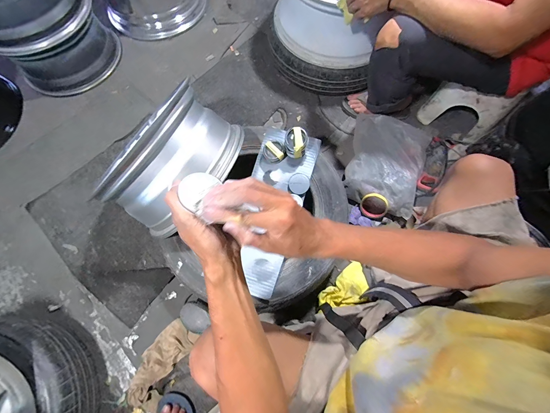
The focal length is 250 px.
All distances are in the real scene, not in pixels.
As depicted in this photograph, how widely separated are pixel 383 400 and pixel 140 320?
0.73 m

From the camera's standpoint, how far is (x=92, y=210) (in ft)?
2.82

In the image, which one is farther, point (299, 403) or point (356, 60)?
point (356, 60)

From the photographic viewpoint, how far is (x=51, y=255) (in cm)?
81.5

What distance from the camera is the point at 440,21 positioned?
52.8 centimetres

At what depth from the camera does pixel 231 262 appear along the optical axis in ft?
1.03

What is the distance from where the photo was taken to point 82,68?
1.03 meters

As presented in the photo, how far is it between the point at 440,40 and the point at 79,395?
120.8cm

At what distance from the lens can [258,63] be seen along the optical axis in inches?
41.10

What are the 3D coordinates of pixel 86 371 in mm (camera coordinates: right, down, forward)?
(-506, 441, 660)

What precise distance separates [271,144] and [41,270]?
853mm

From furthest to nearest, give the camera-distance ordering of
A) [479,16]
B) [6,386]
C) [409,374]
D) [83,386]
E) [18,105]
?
1. [18,105]
2. [83,386]
3. [6,386]
4. [479,16]
5. [409,374]

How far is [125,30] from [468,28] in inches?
51.47

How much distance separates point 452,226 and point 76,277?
3.451 ft

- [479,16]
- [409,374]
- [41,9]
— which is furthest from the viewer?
[41,9]

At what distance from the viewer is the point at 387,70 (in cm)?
64.7

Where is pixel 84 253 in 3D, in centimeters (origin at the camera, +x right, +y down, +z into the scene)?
(-62.9, 15.7, 81.4)

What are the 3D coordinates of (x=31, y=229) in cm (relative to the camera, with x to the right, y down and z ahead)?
(-83.4, 7.9, 84.1)

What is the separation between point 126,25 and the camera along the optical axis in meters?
1.11

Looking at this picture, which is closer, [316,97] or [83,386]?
[83,386]

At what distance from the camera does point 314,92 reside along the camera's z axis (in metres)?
1.00

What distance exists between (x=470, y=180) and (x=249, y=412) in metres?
0.53

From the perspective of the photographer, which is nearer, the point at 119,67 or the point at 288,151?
the point at 288,151
